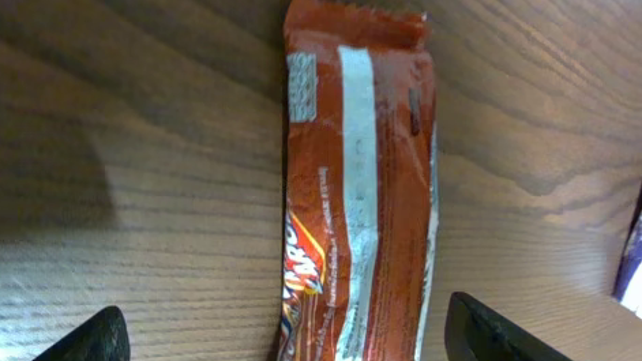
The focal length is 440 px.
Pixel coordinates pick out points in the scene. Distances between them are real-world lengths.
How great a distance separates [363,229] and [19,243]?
8.7 centimetres

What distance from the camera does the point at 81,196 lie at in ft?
0.344

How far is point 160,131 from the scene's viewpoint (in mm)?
114

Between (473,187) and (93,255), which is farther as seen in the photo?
(473,187)

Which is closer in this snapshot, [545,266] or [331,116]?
[331,116]

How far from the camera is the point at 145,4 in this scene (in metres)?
0.104

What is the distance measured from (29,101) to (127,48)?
0.026 m

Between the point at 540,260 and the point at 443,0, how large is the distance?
0.643 feet

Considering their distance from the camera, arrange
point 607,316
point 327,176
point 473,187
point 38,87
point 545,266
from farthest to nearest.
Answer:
point 607,316 > point 545,266 > point 473,187 > point 327,176 > point 38,87

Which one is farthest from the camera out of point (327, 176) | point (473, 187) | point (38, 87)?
point (473, 187)

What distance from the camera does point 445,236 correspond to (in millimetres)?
217

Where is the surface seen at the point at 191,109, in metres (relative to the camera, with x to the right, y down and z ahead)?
(-0.036, -0.019, 0.118)

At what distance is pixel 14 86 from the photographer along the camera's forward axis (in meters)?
0.090

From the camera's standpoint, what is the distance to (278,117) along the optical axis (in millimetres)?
138

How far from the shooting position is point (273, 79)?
0.437ft

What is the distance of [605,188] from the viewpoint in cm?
33.8

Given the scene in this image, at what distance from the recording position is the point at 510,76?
21.9cm

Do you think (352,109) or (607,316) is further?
(607,316)

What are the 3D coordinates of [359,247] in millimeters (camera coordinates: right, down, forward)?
(10, 19, 125)

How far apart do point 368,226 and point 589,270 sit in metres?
0.314

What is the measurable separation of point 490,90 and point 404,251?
0.378 ft

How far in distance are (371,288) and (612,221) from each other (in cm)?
32.1

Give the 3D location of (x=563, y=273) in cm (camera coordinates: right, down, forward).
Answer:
(17.0, 6.5, 33.0)
